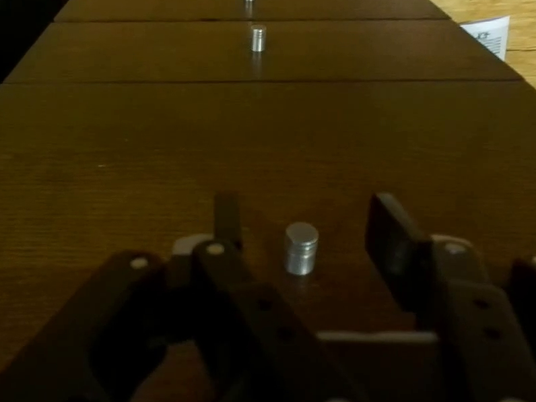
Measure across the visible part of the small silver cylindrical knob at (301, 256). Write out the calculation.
Actual size ≈ 2.0 cm
Edge pixels: (301, 275), (302, 222)
Size in pixels = √((302 − 301)² + (275 − 222)²) = 53 px
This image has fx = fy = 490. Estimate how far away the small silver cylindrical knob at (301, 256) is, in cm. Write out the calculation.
Depth = focal length × actual size ÷ size in pixels = 490 × 2.0 ÷ 53 = 18.5 cm
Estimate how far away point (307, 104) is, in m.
0.302
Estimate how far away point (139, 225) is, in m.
0.210
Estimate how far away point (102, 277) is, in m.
0.112
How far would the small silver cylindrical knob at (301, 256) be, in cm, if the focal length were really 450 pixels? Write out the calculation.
Depth = focal length × actual size ÷ size in pixels = 450 × 2.0 ÷ 53 = 17.0 cm
